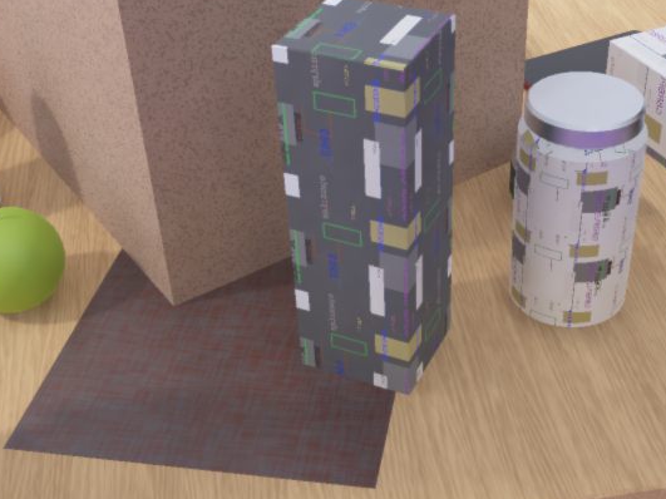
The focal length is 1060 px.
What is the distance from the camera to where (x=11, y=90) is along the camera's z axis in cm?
86.9

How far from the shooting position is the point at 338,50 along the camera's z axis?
516 mm

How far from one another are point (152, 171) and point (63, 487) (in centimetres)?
18.9

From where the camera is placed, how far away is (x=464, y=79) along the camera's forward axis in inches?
29.63

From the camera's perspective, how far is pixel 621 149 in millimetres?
588

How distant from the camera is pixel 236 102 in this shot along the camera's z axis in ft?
2.140

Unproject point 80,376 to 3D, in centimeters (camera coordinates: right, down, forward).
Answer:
(-15.3, 7.7, 65.4)

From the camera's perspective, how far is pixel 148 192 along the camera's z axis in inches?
25.90

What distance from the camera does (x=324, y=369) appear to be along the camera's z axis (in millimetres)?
645

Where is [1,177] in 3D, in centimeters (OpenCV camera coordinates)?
(-25.9, -5.7, 84.5)

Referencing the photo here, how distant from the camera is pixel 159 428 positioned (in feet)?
2.019

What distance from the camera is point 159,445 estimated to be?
60.4cm

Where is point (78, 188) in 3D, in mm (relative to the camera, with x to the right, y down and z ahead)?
(-190, -46, 804)
